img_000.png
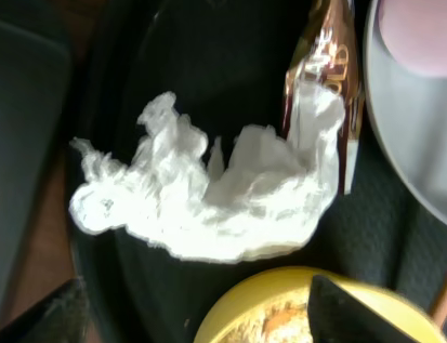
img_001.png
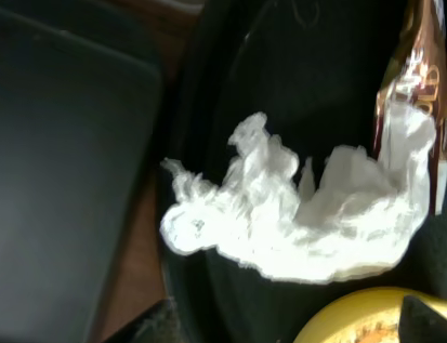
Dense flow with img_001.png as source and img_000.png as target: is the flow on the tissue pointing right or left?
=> Left.
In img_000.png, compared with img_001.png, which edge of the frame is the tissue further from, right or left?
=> Right.
